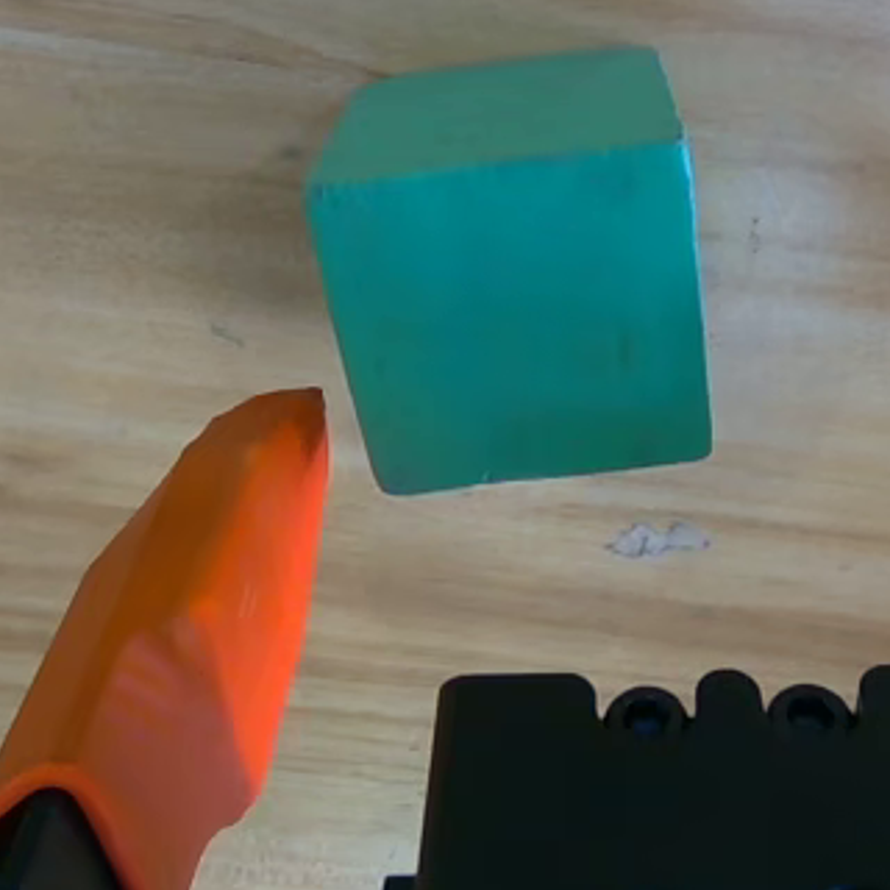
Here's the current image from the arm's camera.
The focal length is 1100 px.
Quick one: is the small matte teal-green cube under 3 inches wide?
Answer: Yes
